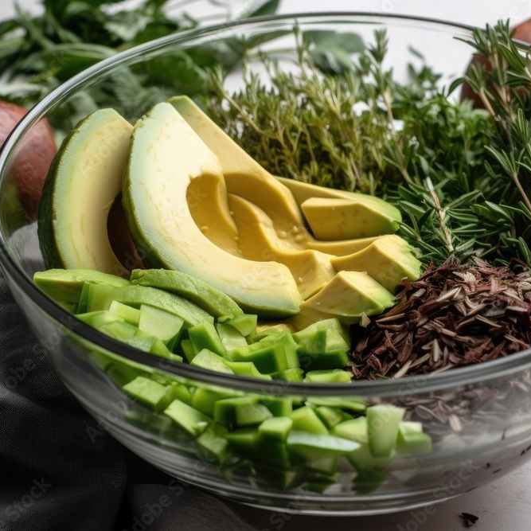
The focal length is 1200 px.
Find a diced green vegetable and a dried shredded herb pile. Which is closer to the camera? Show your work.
Diced green vegetable: at (318, 445), depth: about 37.9 cm
Dried shredded herb pile: at (470, 319), depth: about 42.7 cm
Depths: 37.9 < 42.7
Answer: diced green vegetable
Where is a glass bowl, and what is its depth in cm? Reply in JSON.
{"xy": [445, 404], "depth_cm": 38.0}
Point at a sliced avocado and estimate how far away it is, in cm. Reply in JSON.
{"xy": [175, 223], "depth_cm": 46.1}
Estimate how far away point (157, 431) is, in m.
0.399
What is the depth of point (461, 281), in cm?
44.4
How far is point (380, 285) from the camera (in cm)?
46.9
